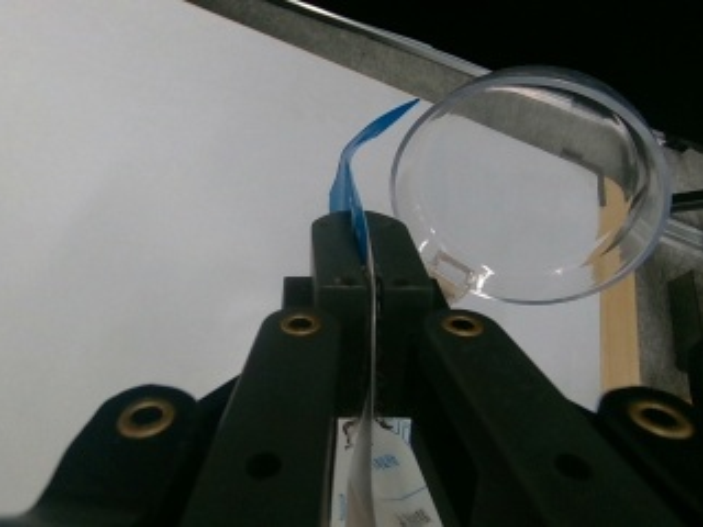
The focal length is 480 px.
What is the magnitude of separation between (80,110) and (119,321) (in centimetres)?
14.9

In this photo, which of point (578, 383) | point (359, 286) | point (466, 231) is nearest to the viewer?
point (359, 286)

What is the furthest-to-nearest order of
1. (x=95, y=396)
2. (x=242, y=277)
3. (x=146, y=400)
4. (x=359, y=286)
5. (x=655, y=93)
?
(x=655, y=93)
(x=242, y=277)
(x=95, y=396)
(x=359, y=286)
(x=146, y=400)

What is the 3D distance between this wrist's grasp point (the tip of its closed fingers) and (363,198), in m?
0.222

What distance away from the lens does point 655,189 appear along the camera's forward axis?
0.442 ft

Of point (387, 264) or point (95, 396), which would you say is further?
point (95, 396)

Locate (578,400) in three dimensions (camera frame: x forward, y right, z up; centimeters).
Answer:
(29.9, 13.9, -8.4)

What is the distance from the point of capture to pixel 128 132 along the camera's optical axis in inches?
11.72

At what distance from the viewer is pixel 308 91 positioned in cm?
35.9

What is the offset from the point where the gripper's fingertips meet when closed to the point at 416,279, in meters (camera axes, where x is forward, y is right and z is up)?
(-0.017, 0.014, -0.008)

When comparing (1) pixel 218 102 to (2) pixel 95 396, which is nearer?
(2) pixel 95 396

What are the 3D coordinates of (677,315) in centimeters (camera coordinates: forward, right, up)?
(127.4, 84.0, -13.3)

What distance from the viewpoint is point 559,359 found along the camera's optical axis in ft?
1.015

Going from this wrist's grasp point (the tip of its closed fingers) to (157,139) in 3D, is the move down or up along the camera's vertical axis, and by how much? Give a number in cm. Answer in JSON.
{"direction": "up", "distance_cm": 7.6}

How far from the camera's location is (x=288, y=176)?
1.037ft

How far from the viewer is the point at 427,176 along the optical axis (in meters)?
0.164

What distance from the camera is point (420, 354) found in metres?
0.080

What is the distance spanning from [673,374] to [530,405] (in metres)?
1.362

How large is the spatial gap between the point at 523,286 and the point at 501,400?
0.114m

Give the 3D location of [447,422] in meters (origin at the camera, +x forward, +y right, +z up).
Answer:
(0.069, 0.014, -0.023)

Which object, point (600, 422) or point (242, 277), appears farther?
point (242, 277)

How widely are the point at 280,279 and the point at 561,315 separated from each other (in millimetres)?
190

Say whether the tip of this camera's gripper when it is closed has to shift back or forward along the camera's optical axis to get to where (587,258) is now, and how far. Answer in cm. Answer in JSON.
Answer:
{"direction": "forward", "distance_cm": 5.4}

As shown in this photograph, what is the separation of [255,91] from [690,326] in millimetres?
1348

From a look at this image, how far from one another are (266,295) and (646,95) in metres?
1.341

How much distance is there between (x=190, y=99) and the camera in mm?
324

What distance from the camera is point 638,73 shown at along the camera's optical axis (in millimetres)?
1204
